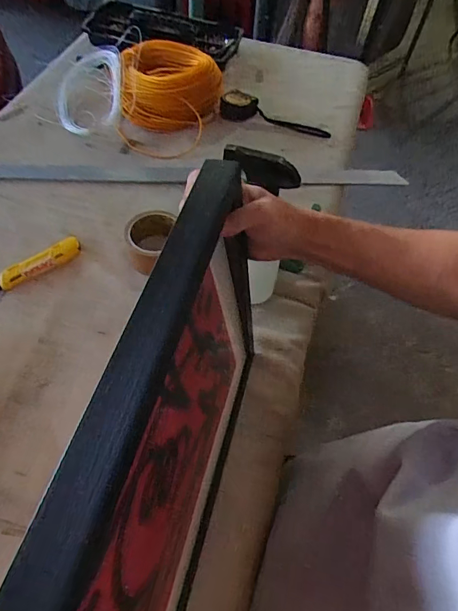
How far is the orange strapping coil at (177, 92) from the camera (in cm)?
86.7
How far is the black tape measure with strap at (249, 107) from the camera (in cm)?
88.8
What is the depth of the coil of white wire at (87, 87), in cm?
88.4
